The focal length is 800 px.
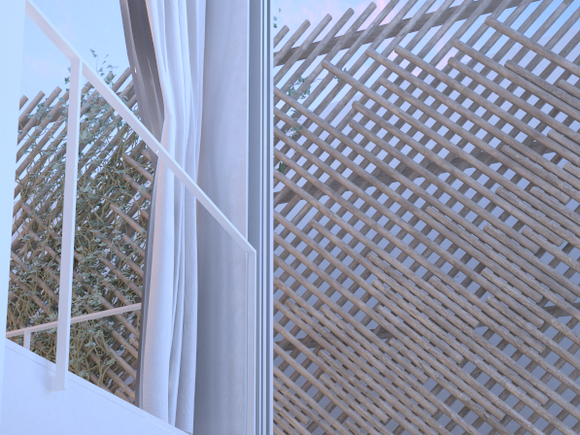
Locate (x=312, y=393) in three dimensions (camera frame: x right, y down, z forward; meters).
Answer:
(0.15, 1.04, 5.00)

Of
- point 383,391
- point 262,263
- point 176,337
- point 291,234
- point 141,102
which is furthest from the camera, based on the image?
point 291,234

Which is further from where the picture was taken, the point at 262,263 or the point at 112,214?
the point at 112,214

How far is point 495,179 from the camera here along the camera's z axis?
12.8 feet

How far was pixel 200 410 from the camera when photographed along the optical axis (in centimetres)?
178

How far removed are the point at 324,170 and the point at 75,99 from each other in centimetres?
287

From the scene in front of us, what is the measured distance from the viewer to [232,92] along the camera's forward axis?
7.08 feet

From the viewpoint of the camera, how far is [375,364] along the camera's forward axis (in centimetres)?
361

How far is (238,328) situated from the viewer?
1841mm

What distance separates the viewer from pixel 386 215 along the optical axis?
13.0ft

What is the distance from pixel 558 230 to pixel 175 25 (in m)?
2.18

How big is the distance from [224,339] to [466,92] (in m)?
2.60

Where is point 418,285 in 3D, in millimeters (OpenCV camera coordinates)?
(573, 300, 3763)

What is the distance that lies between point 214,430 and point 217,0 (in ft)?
3.63

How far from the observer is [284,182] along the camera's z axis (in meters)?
4.21

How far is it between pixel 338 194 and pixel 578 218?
107 centimetres

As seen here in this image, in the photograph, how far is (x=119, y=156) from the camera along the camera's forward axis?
4638mm

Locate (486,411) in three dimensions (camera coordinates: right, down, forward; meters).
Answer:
(0.85, 0.79, 3.43)

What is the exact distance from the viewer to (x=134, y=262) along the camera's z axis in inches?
170

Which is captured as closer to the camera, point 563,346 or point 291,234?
point 563,346

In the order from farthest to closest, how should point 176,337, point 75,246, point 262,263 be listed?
point 75,246
point 262,263
point 176,337

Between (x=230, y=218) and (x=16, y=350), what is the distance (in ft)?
3.12

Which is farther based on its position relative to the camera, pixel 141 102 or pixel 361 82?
pixel 361 82
